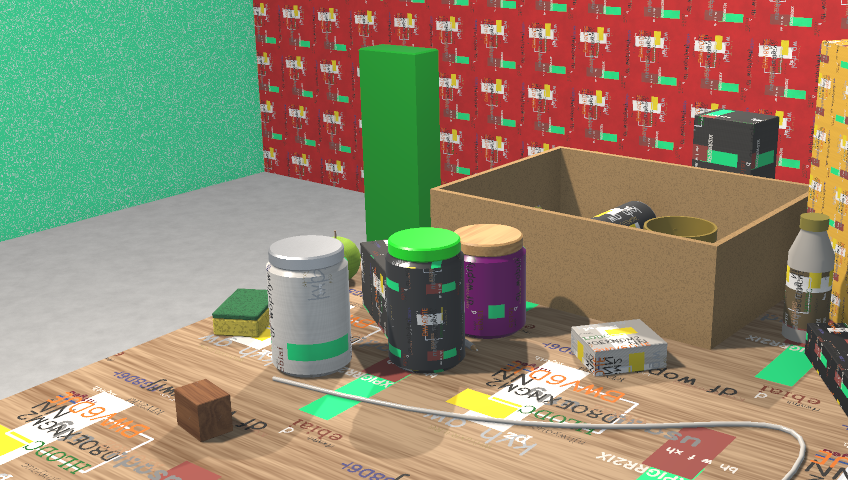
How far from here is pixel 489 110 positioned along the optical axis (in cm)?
421.2

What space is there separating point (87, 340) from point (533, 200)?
6.803ft

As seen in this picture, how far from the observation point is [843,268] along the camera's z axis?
4.056 feet

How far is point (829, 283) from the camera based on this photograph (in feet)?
3.91

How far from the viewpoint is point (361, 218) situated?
441.1 cm

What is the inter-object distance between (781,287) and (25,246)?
3440 millimetres

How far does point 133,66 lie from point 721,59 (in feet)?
7.86

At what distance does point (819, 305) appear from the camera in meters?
1.20

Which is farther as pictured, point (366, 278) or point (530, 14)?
point (530, 14)

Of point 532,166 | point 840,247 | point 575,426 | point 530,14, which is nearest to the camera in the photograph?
point 575,426

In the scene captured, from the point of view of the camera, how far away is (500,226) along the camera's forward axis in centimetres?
127.1

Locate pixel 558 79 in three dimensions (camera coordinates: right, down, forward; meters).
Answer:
(0.490, -0.584, 3.968)

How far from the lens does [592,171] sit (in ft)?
5.22

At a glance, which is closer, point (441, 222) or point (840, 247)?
point (840, 247)

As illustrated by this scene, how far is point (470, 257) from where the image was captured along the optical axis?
3.990ft

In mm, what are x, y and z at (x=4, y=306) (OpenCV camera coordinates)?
(-1367, 217, 3550)

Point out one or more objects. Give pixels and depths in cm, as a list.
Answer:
- jar (493, 280): 121.5 cm

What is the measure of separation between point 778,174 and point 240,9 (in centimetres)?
254.9
